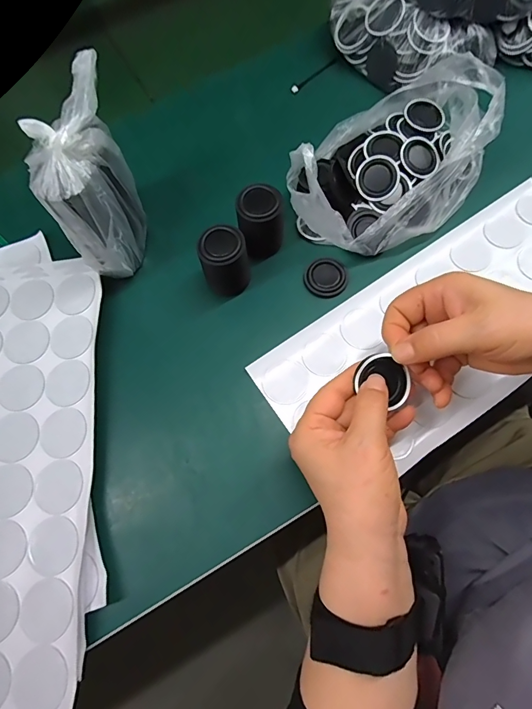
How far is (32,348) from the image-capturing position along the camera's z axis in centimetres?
34.7

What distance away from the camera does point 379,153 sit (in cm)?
36.4

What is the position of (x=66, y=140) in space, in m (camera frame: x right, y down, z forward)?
(-0.134, -0.143, 0.266)

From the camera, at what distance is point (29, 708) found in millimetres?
266

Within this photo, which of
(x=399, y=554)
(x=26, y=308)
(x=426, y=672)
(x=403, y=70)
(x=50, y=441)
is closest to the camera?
(x=399, y=554)

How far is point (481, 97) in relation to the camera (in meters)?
0.340

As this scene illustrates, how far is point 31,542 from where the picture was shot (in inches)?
11.69

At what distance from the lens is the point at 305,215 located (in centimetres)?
34.4

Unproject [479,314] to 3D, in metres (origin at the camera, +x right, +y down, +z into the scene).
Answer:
(0.128, -0.024, 0.239)

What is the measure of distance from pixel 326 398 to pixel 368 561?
0.329ft

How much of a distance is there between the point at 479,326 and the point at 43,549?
0.338 meters

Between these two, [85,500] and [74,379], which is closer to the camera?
[85,500]

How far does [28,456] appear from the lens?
0.318 meters

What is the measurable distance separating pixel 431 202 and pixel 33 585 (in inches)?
17.15

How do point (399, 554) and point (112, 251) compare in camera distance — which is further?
point (112, 251)

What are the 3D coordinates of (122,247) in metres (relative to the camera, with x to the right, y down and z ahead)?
(-0.119, -0.090, 0.332)

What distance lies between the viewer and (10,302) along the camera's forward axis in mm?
363

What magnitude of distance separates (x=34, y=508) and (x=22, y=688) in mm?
114

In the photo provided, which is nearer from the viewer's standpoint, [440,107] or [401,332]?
[401,332]

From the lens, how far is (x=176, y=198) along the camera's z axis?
413mm

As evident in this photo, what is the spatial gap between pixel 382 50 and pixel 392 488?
0.434 meters

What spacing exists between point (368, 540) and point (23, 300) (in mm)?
348

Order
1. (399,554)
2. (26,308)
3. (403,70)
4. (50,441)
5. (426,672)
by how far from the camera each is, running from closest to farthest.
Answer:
(399,554) < (426,672) < (50,441) < (26,308) < (403,70)
